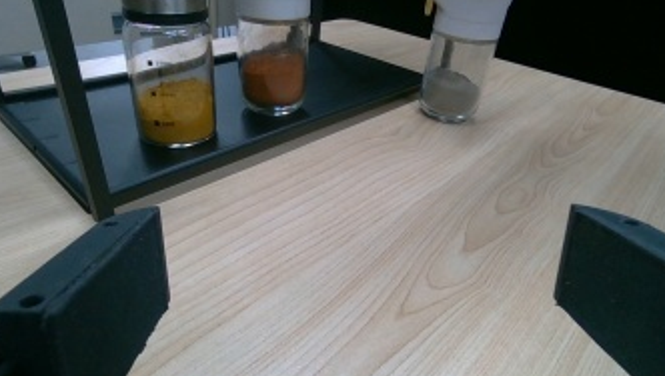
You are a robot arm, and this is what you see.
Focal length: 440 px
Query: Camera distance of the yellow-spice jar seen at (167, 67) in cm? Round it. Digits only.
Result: 29
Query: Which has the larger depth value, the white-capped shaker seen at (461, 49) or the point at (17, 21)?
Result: point at (17, 21)
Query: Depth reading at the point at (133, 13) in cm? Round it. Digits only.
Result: 27
